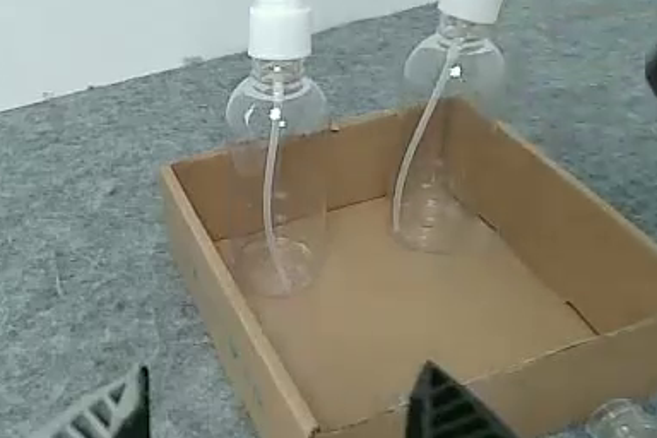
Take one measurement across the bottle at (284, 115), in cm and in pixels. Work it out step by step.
Physical size: about 3.9 cm
Endpoints: (226, 119), (325, 113)
Apparent size = sqrt((325 - 226)^2 + (119 - 113)^2) = 99 px
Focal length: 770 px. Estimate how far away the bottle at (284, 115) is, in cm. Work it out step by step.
Depth = focal length * physical size / apparent size = 770 * 3.9 / 99 = 30.3 cm
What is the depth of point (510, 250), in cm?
35.4
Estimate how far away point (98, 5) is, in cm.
47.1
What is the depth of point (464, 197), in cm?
37.3
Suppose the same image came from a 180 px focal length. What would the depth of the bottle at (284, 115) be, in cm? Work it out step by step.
Depth = focal length * physical size / apparent size = 180 * 3.9 / 99 = 7.1 cm
